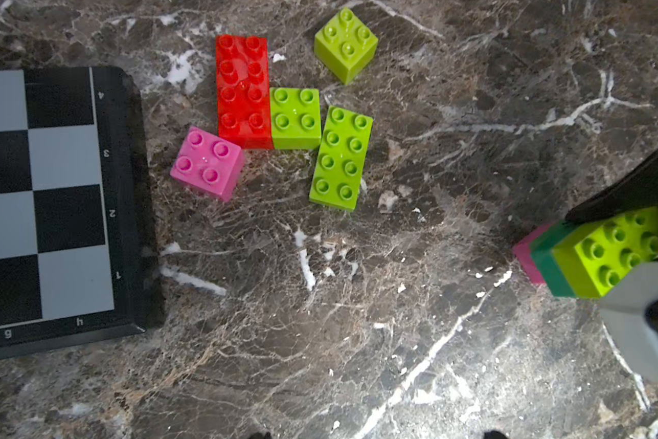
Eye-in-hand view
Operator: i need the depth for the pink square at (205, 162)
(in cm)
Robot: approx. 20.8 cm
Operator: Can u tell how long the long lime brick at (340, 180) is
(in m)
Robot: approx. 0.064 m
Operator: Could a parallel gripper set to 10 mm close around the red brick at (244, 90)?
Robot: no
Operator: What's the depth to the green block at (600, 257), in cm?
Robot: approx. 18.4 cm
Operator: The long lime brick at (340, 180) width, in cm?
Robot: approx. 3.2 cm
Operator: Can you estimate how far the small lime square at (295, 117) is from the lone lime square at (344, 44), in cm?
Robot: approx. 5.9 cm
